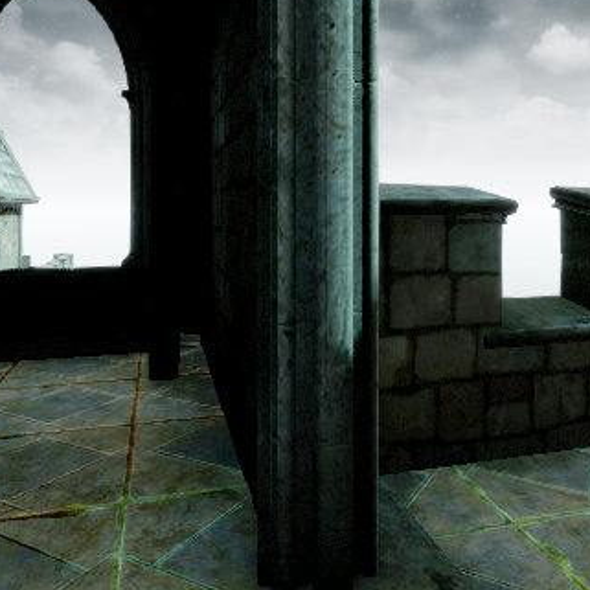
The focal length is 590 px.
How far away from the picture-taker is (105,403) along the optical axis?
504 centimetres

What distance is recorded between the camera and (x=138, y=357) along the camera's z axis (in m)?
6.51

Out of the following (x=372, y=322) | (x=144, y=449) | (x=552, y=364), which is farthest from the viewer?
(x=144, y=449)

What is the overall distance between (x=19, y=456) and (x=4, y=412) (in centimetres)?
97

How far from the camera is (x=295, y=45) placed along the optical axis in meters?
2.22

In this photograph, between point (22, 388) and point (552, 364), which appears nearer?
point (552, 364)

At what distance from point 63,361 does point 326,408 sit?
4.77m

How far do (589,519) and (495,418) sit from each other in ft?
2.63

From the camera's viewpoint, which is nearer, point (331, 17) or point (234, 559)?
point (331, 17)

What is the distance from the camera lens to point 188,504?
11.0 feet

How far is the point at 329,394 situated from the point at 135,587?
1186 millimetres

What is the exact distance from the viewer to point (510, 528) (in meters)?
3.03

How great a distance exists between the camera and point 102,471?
379cm

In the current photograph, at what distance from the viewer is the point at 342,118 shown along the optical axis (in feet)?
7.26

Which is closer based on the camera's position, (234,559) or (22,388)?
(234,559)

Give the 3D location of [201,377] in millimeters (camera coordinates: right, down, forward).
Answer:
(-855, 736, 5720)

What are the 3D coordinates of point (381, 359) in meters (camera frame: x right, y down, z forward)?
(0.52, 0.36, 3.53)

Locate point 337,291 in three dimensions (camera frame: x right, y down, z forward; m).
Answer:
(0.17, -0.02, 2.30)

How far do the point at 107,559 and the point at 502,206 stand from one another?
9.17 feet

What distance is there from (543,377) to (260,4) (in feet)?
9.43

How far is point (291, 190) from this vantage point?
7.53 feet

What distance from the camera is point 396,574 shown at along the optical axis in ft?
8.57

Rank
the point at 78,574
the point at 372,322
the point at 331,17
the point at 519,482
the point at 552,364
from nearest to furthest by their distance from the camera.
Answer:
the point at 331,17
the point at 372,322
the point at 78,574
the point at 519,482
the point at 552,364
